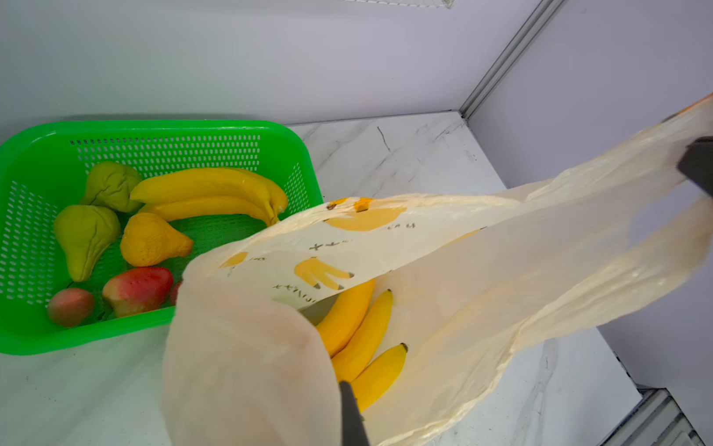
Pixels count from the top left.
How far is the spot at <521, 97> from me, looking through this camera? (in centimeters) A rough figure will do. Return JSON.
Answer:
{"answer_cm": 76}
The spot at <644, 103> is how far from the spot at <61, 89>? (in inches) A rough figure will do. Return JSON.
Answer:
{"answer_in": 37}
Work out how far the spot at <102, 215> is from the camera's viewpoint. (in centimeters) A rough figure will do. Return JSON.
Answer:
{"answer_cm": 35}
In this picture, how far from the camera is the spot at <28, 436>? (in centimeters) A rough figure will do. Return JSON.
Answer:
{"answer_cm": 29}
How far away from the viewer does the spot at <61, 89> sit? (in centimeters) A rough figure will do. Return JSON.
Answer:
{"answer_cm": 39}
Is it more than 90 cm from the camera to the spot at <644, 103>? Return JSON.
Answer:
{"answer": false}
